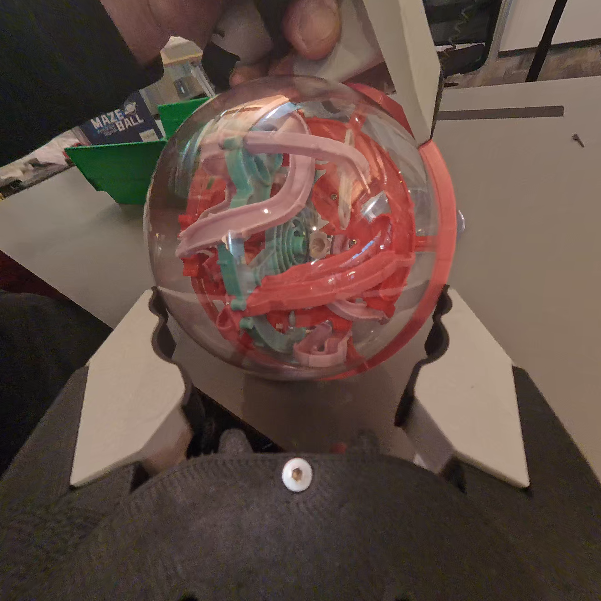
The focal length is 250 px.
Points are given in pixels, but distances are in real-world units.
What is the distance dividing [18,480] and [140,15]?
0.708 feet

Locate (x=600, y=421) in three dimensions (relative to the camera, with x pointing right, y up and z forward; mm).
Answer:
(161, -65, 135)

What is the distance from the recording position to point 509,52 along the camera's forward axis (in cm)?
310.2

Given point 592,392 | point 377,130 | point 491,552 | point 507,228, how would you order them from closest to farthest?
1. point 491,552
2. point 377,130
3. point 592,392
4. point 507,228

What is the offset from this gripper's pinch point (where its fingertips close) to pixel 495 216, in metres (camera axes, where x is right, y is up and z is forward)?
(0.199, 0.071, 0.105)

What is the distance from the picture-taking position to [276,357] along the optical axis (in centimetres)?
11.1

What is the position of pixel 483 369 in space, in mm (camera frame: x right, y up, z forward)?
(56, -21, 77)

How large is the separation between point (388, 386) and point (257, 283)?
4.80 inches

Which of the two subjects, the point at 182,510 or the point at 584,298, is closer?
the point at 182,510

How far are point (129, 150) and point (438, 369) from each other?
45.2 cm

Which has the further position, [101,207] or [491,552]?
[101,207]

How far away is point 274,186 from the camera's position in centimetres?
9.7

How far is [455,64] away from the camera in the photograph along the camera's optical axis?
4.654 ft

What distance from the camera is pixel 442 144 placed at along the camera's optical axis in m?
0.385

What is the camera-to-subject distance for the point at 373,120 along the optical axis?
4.10 inches

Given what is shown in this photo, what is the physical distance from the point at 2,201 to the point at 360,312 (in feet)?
3.306

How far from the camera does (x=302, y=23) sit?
4.21 inches

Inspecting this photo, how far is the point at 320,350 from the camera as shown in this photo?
0.358ft

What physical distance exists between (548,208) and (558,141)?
163 mm

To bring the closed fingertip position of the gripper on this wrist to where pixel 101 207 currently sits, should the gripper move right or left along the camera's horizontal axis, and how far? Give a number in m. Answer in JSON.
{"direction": "left", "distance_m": 0.388}

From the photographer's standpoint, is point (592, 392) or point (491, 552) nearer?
point (491, 552)

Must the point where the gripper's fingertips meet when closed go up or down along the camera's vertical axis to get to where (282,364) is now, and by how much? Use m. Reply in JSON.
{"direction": "down", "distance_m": 0.043}

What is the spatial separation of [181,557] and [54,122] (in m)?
0.261

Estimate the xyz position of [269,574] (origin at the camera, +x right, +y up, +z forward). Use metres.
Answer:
(-0.005, -0.041, 0.038)

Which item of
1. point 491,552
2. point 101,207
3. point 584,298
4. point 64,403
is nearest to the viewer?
point 491,552

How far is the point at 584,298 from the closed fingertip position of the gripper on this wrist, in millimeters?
207

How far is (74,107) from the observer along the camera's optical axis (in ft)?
0.561
